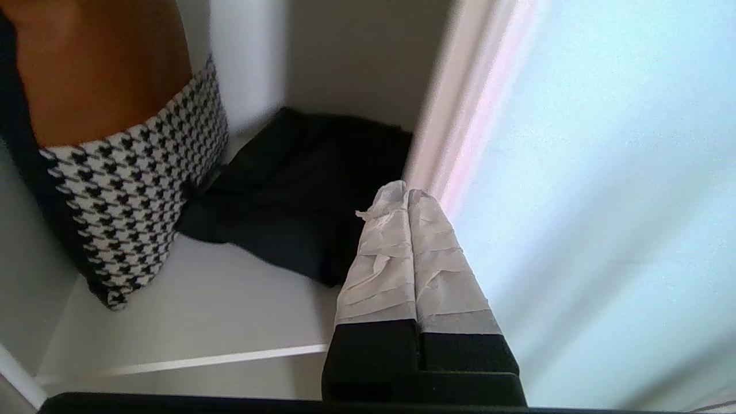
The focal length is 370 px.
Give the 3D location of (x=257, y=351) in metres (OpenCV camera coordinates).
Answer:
(-0.137, 0.168, 0.447)

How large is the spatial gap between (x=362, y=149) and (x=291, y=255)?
38.5cm

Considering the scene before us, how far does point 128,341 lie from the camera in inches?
16.80

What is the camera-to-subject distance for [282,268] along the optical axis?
21.52 inches

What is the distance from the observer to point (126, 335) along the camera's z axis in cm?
43.0

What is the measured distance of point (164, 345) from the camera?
43.1cm

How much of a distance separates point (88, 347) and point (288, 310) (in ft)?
0.734

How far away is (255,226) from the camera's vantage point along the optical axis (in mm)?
507

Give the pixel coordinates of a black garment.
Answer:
[299,189]

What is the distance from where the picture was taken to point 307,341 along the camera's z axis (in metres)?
0.469

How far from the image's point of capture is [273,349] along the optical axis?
1.487 ft

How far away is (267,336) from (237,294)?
77mm

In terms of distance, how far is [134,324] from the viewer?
0.443 meters

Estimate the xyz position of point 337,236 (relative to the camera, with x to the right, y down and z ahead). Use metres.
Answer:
(-0.046, 0.033, 0.524)
